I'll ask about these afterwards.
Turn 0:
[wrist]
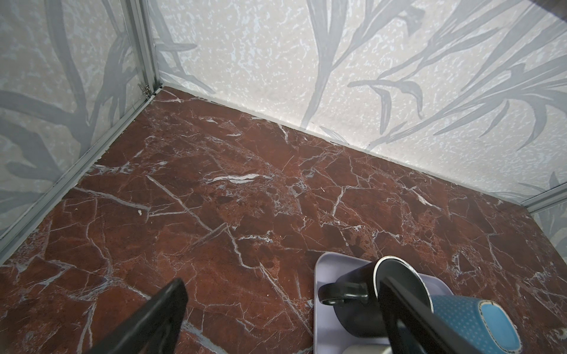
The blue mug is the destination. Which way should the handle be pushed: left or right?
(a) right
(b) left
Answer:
(a) right
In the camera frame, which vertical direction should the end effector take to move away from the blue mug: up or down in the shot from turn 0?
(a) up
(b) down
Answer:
(a) up
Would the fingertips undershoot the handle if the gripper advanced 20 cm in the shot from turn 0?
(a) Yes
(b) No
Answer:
(b) No
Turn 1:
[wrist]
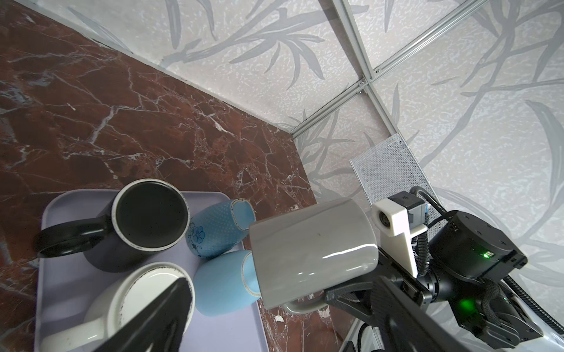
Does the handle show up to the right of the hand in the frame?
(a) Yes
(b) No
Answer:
(b) No
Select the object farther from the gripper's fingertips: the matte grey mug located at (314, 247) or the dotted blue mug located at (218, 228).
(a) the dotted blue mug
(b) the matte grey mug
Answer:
(a) the dotted blue mug
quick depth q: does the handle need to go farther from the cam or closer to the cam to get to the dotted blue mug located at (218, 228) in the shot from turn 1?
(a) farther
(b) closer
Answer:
(a) farther
